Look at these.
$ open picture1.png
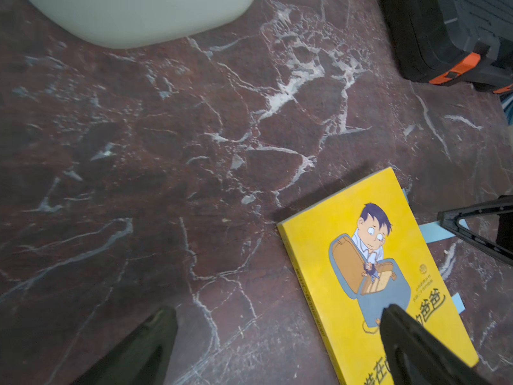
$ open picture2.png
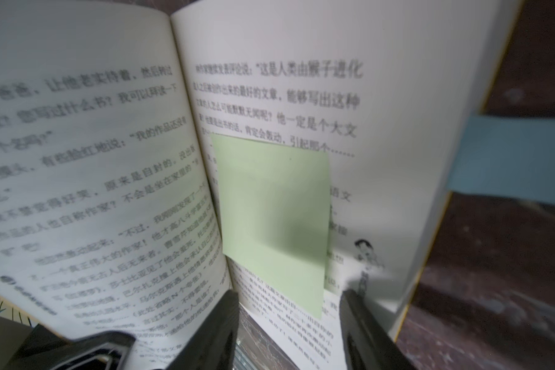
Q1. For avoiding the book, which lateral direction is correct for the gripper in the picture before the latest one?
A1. left

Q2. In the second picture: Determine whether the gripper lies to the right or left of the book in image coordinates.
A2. left

